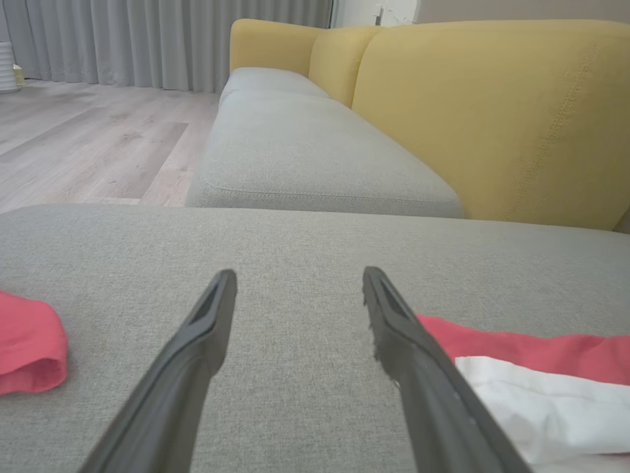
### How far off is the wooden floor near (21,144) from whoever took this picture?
The depth is 148.6 centimeters.

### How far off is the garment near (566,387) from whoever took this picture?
The depth is 19.6 centimeters.

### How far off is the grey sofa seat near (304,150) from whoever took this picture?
The depth is 69.6 centimeters.

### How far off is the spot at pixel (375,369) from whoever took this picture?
The depth is 21.8 centimeters.

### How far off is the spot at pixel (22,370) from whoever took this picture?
The depth is 16.7 centimeters.

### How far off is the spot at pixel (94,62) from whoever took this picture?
The depth is 306.2 centimeters.

